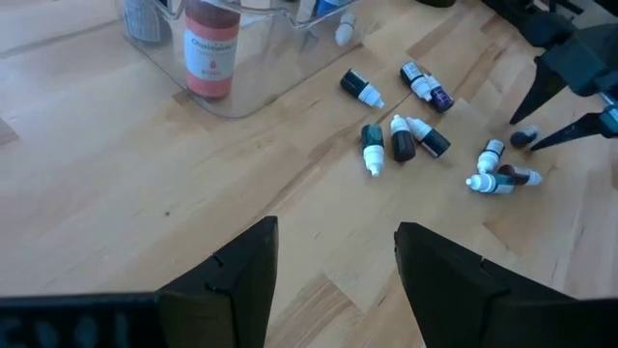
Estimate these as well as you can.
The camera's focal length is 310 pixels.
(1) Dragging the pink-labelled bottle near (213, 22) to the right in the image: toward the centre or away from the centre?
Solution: toward the centre
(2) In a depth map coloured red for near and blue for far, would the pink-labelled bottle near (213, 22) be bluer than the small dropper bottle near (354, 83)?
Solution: no
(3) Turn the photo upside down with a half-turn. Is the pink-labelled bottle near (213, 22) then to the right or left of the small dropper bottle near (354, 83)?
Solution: right
